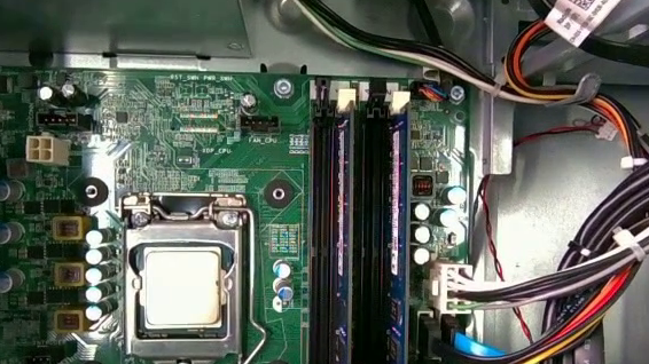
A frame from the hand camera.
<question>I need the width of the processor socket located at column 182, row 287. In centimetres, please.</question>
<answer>3.1 centimetres</answer>
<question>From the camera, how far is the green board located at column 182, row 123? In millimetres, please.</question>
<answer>185 millimetres</answer>
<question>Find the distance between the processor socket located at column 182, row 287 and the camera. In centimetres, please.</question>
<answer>18.1 centimetres</answer>
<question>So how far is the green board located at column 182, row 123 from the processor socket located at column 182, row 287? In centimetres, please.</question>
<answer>6.7 centimetres</answer>
